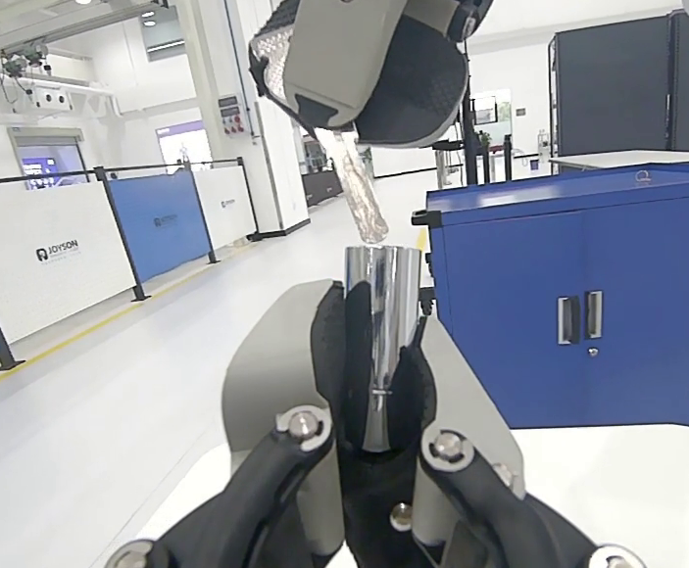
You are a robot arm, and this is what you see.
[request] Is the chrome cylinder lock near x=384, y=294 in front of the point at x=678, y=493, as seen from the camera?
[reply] Yes.
